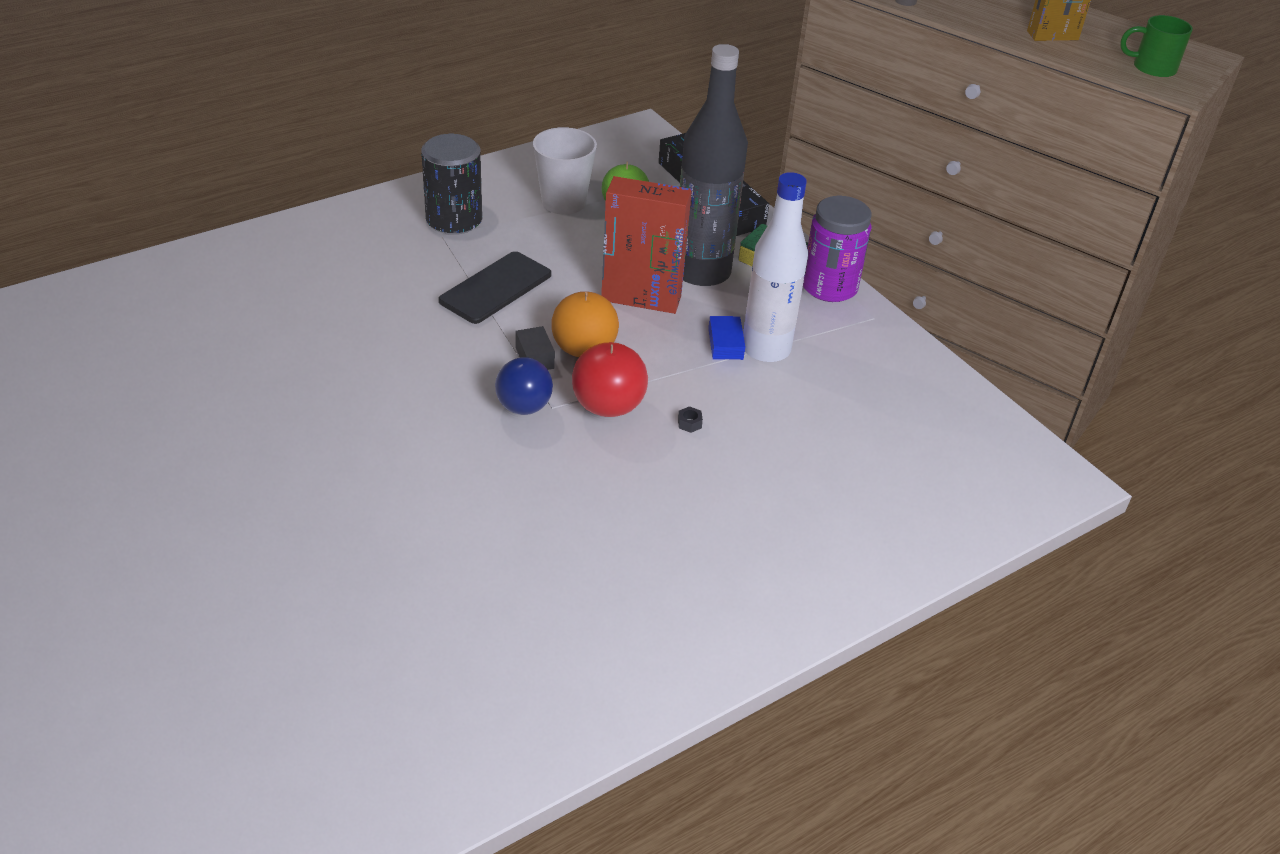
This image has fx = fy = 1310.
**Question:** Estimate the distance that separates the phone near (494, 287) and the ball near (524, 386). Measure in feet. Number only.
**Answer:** 0.8

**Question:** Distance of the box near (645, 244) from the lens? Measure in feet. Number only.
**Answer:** 5.1

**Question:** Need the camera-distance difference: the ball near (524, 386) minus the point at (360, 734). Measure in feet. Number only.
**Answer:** 0.9

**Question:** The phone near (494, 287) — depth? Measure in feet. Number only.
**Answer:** 5.3

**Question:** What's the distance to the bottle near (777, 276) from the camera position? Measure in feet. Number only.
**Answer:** 4.8

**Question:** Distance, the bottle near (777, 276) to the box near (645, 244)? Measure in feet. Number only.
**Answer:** 0.6

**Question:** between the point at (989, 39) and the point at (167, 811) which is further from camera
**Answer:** point at (989, 39)

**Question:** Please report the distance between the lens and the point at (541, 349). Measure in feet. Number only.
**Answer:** 4.9

